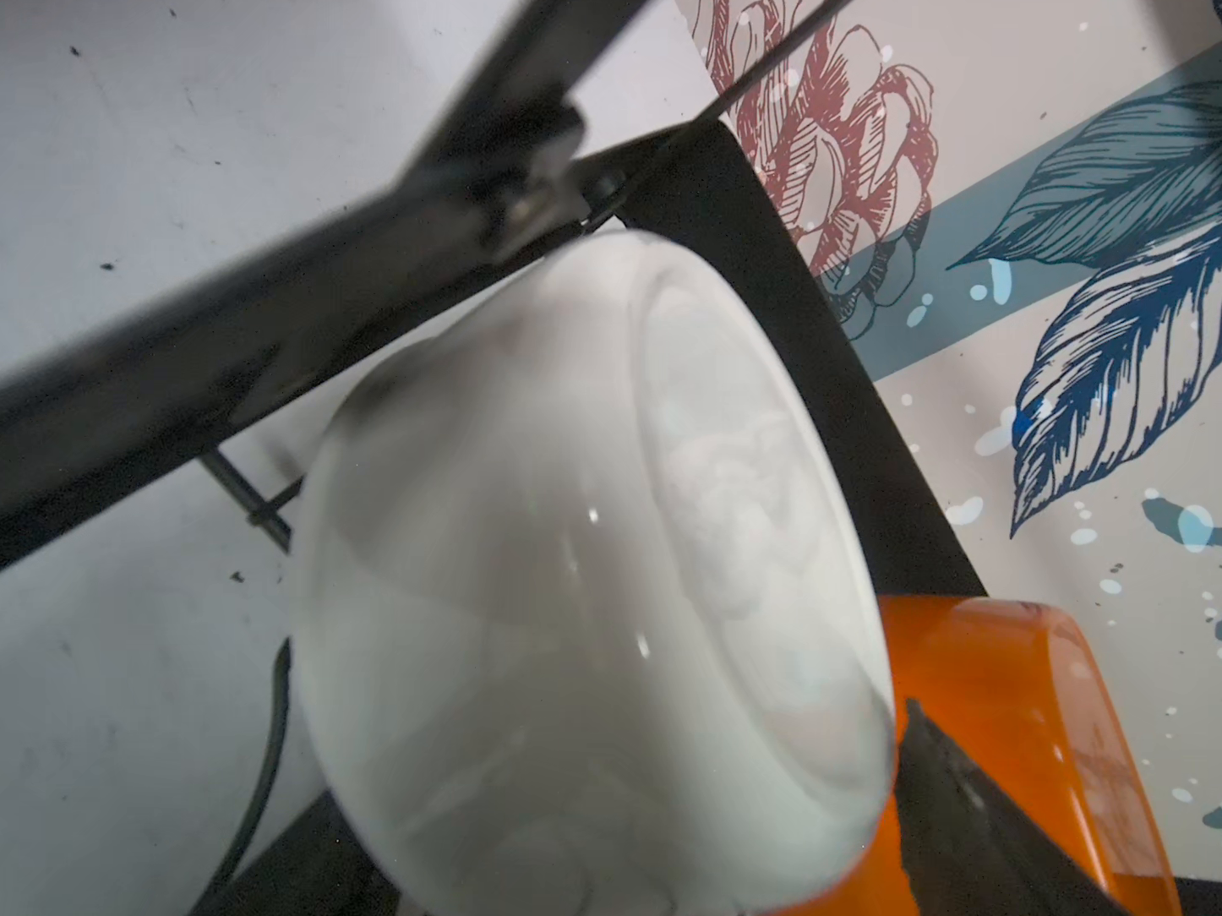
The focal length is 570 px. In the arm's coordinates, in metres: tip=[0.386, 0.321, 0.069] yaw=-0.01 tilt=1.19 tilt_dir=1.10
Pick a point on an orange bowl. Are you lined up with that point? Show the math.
Orange bowl: pixel (1023, 711)
Spot straight below the gripper: (465, 751)
Gap right in the image ≈ 0.085 m
Gap up in the image ≈ 0.007 m
Image right, in the arm's axes = (cos(yaw), sin(yaw)) = (cos(-0.01), sin(-0.01)) = (1.000, -0.010)
Image up, in the arm's axes = (-sin(yaw), cos(yaw)) = (0.010, 1.000)
Move = gap right × image right + gap up × image up = 0.085 × (1.000, -0.010) + 0.007 × (0.010, 1.000) = (0.085, 0.006) m
New position = tip + move = (0.386, 0.321) + (0.085, 0.006) = (0.471, 0.327) m
Distance to move = √(0.085² + 0.006²) = 0.085 m
Lined up (within 0.02 m)? 0.085 ≥ 0.02, so no
